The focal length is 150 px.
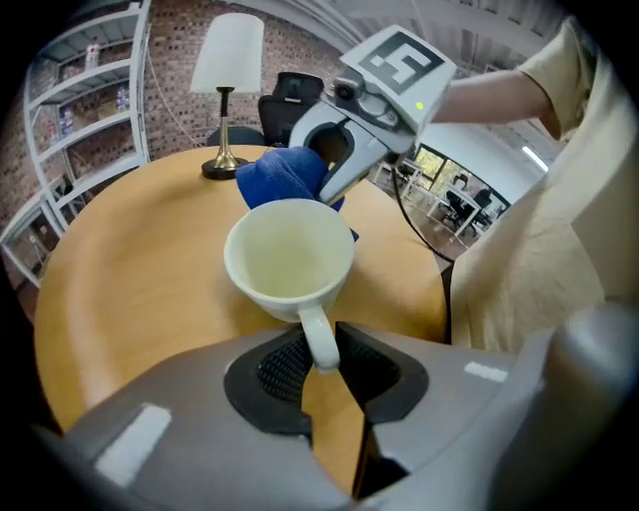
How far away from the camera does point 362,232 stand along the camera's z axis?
29.4 centimetres

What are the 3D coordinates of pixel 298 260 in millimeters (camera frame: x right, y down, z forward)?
(-22, 10, 140)

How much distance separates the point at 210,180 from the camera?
0.997 ft

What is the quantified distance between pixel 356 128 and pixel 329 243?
114 mm

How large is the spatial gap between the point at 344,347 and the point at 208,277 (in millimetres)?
169

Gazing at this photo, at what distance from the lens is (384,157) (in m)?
0.122

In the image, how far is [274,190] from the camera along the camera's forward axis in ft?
0.383

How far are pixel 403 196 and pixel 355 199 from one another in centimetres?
354.0

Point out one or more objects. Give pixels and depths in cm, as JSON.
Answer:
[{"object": "handle", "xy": [317, 339], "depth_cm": 8.9}]

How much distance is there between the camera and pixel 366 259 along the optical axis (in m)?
0.242

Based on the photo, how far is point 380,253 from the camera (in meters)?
0.263

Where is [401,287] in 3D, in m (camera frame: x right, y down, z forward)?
(0.125, 0.058, 0.217)

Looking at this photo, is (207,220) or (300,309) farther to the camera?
(207,220)

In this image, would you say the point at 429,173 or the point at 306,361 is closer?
the point at 306,361

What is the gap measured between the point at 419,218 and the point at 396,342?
3.323 metres

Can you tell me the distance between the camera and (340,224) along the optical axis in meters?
0.121

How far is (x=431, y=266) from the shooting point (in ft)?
0.897

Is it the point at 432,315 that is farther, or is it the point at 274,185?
the point at 432,315
